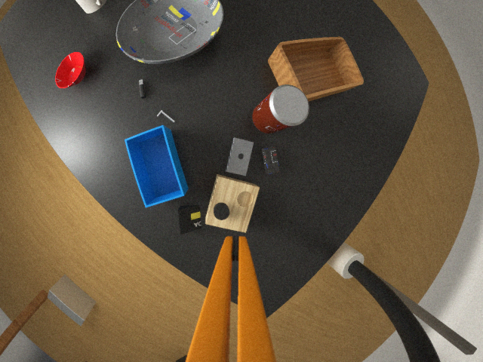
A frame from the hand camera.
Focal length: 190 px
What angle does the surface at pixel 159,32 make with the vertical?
90°

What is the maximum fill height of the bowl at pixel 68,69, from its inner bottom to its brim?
3 cm

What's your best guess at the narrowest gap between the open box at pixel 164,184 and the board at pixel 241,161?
8 cm

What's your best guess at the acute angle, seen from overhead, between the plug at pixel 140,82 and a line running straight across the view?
77°

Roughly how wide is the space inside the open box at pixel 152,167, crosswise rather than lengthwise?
7 cm

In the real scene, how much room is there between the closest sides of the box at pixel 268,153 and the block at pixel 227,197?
3 cm

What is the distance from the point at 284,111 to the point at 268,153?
12 cm

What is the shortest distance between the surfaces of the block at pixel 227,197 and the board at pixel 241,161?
1 cm

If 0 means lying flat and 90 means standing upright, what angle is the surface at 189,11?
27°

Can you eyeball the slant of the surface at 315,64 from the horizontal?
0°

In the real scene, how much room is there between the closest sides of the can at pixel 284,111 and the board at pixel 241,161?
3 cm

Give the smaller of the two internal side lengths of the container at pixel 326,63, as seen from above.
11 cm

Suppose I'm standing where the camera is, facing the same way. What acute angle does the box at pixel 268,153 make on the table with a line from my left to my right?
79°

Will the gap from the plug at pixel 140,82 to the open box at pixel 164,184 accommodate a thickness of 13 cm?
no

